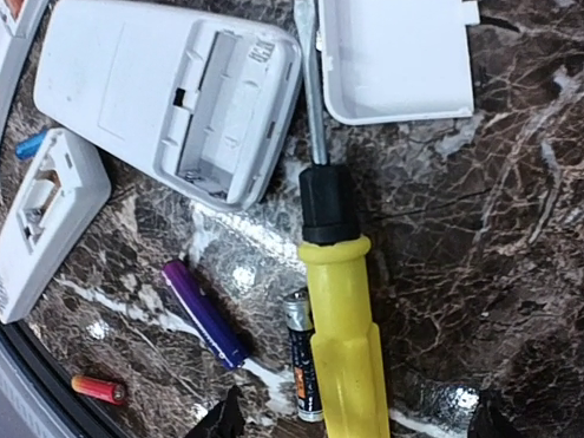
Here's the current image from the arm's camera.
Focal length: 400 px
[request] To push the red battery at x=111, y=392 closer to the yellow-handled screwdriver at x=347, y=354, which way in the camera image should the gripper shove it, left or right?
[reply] right
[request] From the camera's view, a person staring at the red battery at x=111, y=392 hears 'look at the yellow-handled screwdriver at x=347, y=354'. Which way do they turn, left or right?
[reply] right
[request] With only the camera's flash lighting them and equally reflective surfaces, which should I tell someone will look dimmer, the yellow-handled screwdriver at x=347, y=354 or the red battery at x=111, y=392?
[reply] the red battery
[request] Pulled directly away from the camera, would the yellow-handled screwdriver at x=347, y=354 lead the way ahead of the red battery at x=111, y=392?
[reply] no
